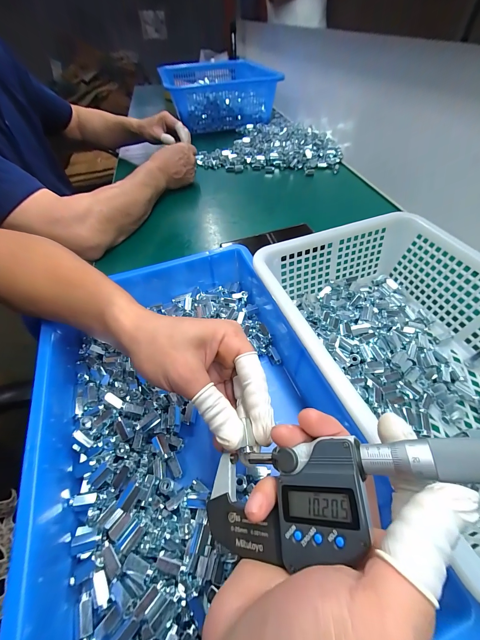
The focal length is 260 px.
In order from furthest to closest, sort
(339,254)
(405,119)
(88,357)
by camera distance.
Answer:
1. (405,119)
2. (339,254)
3. (88,357)

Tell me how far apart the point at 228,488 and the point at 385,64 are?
0.756 m

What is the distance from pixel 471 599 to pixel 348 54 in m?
0.826

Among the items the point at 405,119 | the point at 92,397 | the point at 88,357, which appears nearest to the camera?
the point at 92,397

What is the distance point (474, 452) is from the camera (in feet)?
0.364

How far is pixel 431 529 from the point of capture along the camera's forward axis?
3.74 inches

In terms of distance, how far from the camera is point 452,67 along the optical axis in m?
0.473

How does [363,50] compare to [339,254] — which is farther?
[363,50]

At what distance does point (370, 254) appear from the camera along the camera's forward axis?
1.175 ft

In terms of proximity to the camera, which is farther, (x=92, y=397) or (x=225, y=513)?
(x=92, y=397)

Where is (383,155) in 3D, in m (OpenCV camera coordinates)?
(0.411, -0.473, 0.749)

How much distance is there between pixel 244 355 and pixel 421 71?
68.4 cm

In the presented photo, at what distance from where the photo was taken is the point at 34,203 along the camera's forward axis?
376mm

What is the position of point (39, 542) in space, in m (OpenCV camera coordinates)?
(-0.147, 0.163, 0.191)

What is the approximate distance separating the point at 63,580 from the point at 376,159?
3.356 feet

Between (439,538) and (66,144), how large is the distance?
1.744 m

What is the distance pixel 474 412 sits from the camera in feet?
0.851

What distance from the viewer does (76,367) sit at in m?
0.285

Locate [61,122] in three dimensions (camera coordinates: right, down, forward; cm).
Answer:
(-47.5, -52.6, 69.5)

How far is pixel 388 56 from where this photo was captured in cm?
49.4

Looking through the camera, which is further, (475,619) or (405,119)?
(405,119)

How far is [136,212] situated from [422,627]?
1.777 feet

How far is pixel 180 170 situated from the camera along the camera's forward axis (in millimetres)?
546
